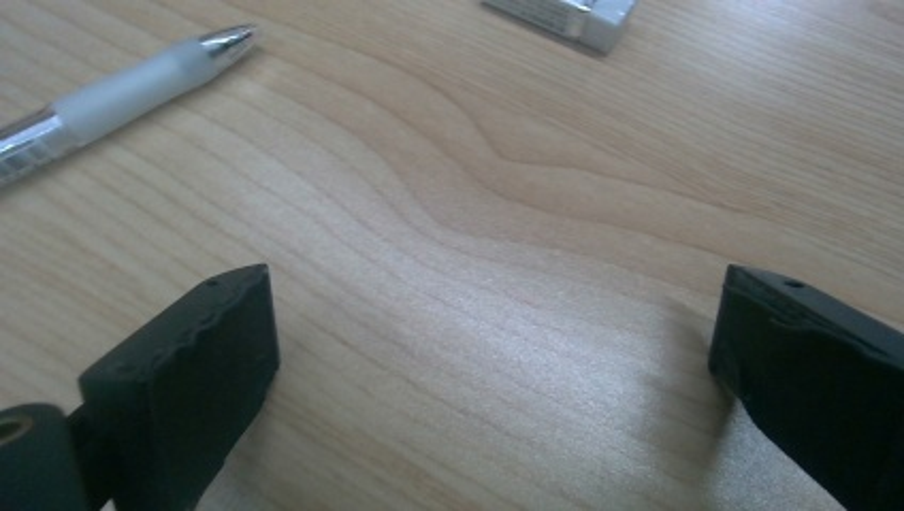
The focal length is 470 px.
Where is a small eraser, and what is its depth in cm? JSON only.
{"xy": [589, 22], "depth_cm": 12.9}
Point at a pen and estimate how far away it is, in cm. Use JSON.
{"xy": [105, 105], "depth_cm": 11.7}
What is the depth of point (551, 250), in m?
0.109
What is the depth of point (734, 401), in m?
0.095
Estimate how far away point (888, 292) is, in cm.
10.5
